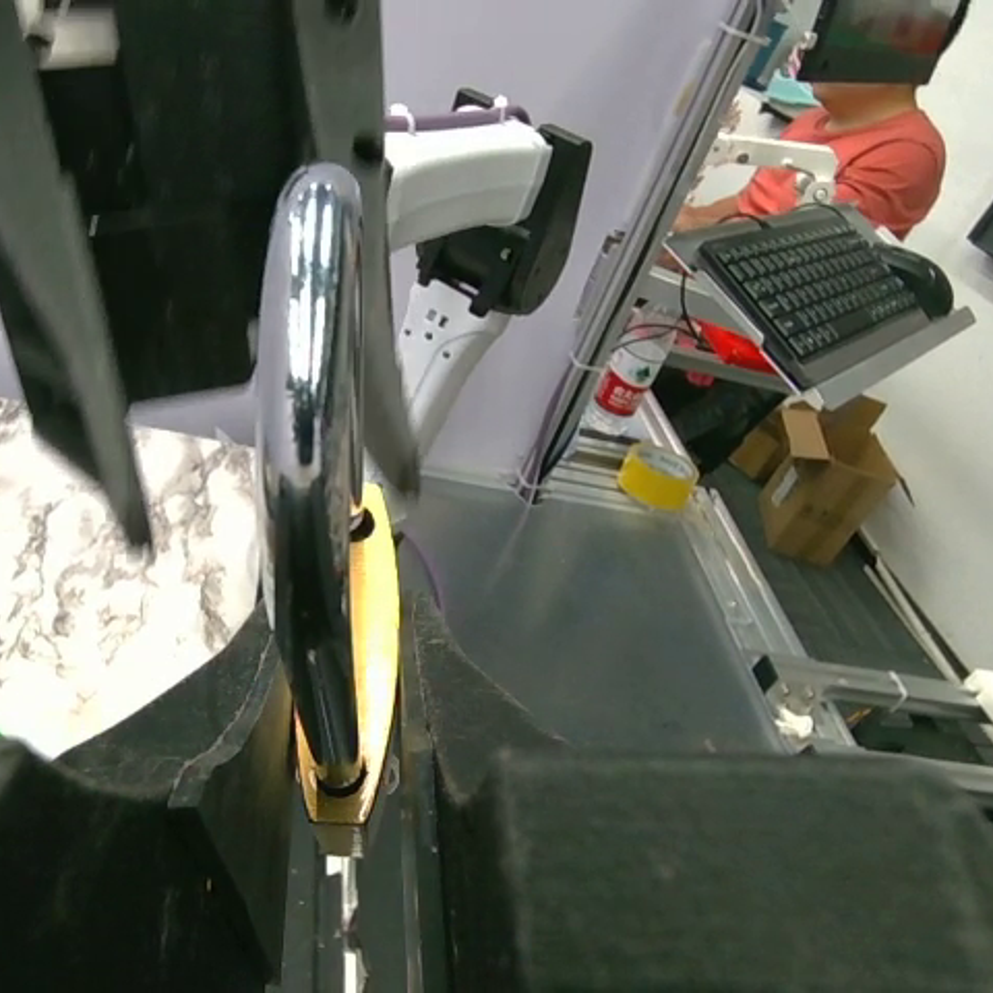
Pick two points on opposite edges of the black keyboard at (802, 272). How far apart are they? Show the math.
Actual size ≈ 15.4 cm
Endpoints: (765, 222), (865, 357)
Size in pixels = sqrt((865 - 765)^2 + (357 - 222)^2) = 168 px
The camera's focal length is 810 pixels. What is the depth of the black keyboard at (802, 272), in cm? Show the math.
Distance = focal length * actual size / size in pixels = 810 * 15.4 / 168 = 74.2 cm
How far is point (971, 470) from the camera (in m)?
2.368
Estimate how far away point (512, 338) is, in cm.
88.7
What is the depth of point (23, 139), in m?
0.168
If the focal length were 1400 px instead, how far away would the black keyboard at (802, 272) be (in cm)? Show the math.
Distance = focal length * actual size / size in pixels = 1400 * 15.4 / 168 = 128.3 cm
